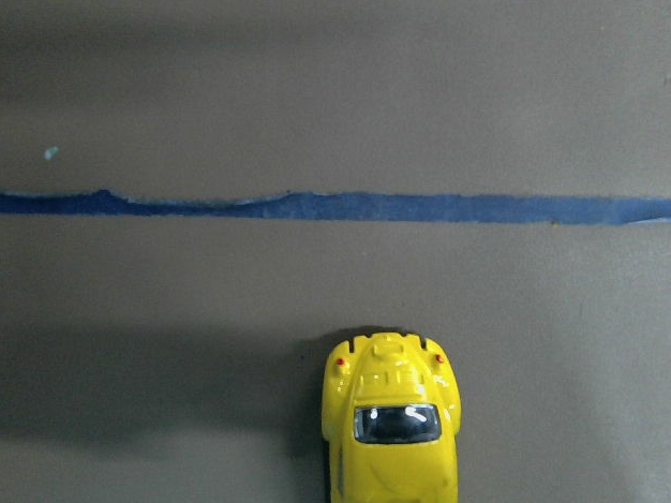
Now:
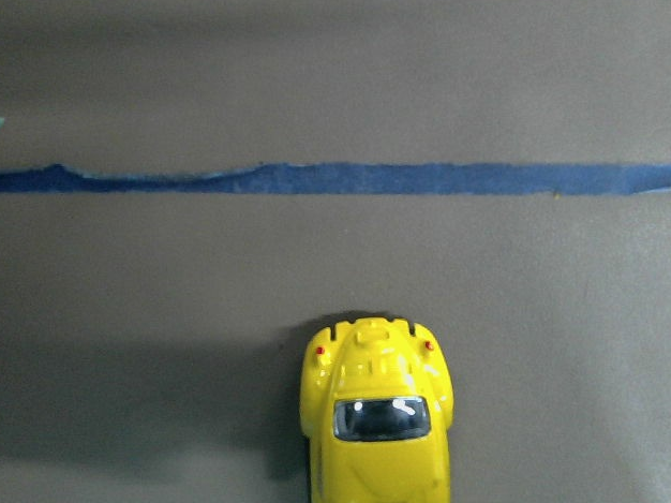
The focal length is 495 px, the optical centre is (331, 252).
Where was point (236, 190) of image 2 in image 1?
[265, 215]
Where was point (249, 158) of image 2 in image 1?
[277, 186]
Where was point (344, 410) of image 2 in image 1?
[362, 415]
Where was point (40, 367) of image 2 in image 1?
[81, 373]
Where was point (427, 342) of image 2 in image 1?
[437, 355]
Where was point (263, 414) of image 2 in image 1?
[284, 419]
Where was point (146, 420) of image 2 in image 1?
[177, 424]
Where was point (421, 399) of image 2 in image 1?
[433, 407]
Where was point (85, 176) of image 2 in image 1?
[129, 201]
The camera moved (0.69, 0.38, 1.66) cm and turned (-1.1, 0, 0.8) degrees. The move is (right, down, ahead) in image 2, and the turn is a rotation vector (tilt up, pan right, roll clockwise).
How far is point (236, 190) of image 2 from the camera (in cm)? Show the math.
Match in image 1: (265, 215)
Lens distortion: small
Without the rotation = (265, 215) rotated by (1.1, 0, -0.8) degrees = (264, 206)
Parallax in x = 264 - 236 = 28 px
Pixels from centre = 264 - 331 = -67 px
Depth = (focal length * move right - pixels from centre * move ahead) / parallax = (495 * 0.69 - (-67) * 1.66) / 28 = (341.55 - (-111.22)) / 28 = 452.77 / 28 = 16.2 cm
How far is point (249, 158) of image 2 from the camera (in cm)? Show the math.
Match in image 1: (277, 186)
Lens distortion: small
Without the rotation = (277, 186) rotated by (1.1, 0, -0.8) degrees = (276, 177)
Parallax in x = 276 - 249 = 27 px
Pixels from centre = 276 - 331 = -55 px
Depth = (focal length * move right - pixels from centre * move ahead) / parallax = (495 * 0.69 - (-55) * 1.66) / 27 = (341.55 - (-91.3)) / 27 = 432.85 / 27 = 16.0 cm
